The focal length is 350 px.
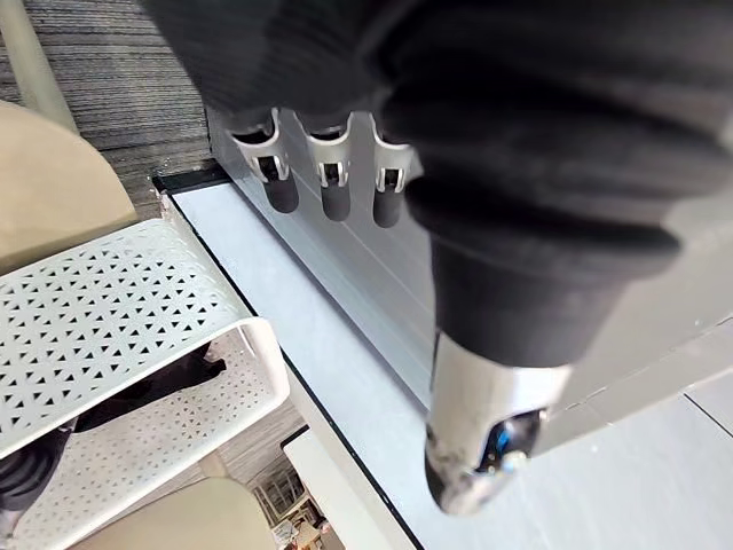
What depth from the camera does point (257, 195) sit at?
649 mm

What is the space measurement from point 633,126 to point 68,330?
0.326 metres

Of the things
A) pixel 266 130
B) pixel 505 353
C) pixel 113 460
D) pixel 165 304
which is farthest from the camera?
pixel 113 460

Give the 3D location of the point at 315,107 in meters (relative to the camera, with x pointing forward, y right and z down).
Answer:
(0.074, -0.013, -0.038)

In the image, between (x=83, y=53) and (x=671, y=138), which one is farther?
(x=83, y=53)

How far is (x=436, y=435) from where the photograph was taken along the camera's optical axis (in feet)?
0.282

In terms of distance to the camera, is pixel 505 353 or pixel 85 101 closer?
pixel 505 353

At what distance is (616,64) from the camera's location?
0.040 meters

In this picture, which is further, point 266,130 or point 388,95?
point 266,130

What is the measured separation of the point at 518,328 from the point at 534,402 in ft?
0.066

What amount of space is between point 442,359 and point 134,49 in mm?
739

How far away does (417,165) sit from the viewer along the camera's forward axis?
0.169 meters

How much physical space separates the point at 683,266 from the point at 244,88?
20.2 cm

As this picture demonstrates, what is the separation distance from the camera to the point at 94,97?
1.845ft

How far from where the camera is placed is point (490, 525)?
46.4cm

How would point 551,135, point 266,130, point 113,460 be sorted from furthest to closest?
point 113,460
point 266,130
point 551,135

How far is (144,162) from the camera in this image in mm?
683

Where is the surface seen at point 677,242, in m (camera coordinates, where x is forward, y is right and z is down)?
(0.064, 0.056, -0.008)

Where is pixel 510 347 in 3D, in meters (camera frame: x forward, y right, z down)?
(0.067, 0.026, 0.012)

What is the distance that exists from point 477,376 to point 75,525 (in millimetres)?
496

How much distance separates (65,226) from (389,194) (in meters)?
0.262

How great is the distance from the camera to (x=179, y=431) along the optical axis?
1.399 ft

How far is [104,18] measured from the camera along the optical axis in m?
0.508
